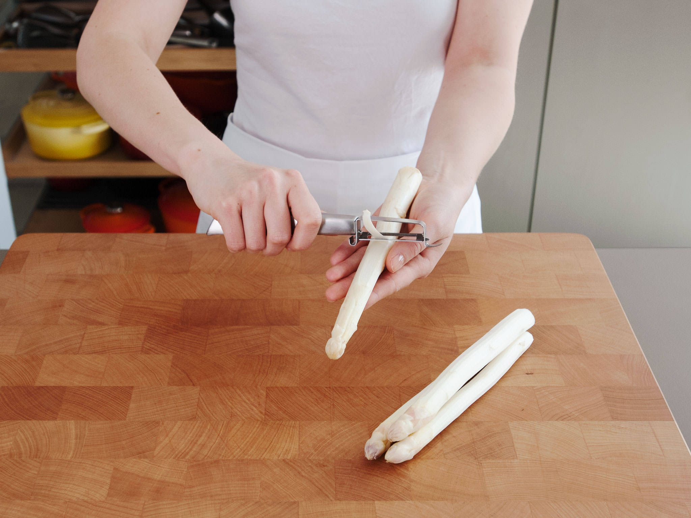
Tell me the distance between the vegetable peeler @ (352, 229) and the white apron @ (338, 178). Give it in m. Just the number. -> 0.215
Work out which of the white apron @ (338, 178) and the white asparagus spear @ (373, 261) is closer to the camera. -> white asparagus spear
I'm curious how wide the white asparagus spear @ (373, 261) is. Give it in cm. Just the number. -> 2.1
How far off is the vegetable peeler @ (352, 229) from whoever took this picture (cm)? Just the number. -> 92.3
